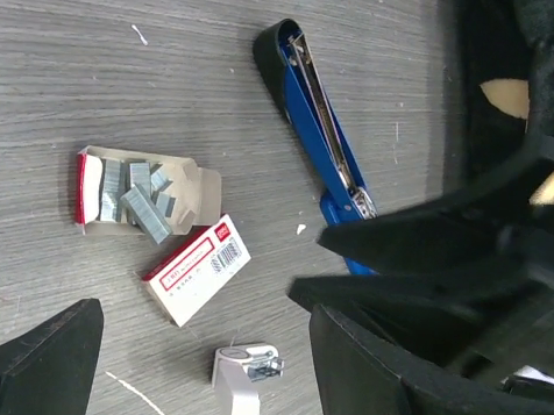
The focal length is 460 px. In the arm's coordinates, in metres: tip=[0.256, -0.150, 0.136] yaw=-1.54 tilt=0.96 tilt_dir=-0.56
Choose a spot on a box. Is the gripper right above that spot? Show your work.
Box: pixel (193, 273)
Where the gripper would land: (64, 263)
Offset right in the picture ≈ 0.075 m
Offset up in the picture ≈ -0.010 m
Picture right, in the arm's axes = (cos(yaw), sin(yaw)) = (cos(-1.54), sin(-1.54)) = (0.031, -1.000)
Picture up, in the arm's axes = (-sin(yaw), cos(yaw)) = (1.000, 0.031)
Move = offset right · picture right + offset up · picture up = 0.075 · (0.031, -1.000) + (-0.010) · (1.000, 0.031) = (-0.008, -0.075) m
Target = tip + move = (0.256, -0.150) + (-0.008, -0.075) = (0.248, -0.225) m
Distance to move = √((-0.008)² + (-0.075)²) = 0.075 m
Lined up (within 0.02 m)? 0.075 ≥ 0.02, so no
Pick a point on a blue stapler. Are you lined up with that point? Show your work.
Blue stapler: pixel (282, 52)
Where the gripper would land: (64, 263)
Offset right in the picture ≈ 0.131 m
Offset up in the picture ≈ 0.126 m
Picture right, in the arm's axes = (cos(yaw), sin(yaw)) = (cos(-1.54), sin(-1.54)) = (0.031, -1.000)
Picture up, in the arm's axes = (-sin(yaw), cos(yaw)) = (1.000, 0.031)
Move = offset right · picture right + offset up · picture up = 0.131 · (0.031, -1.000) + 0.126 · (1.000, 0.031) = (0.130, -0.127) m
Target = tip + move = (0.256, -0.150) + (0.130, -0.127) = (0.386, -0.277) m
Distance to move = √(0.130² + (-0.127)²) = 0.182 m
Lined up (within 0.02 m)? 0.182 ≥ 0.02, so no
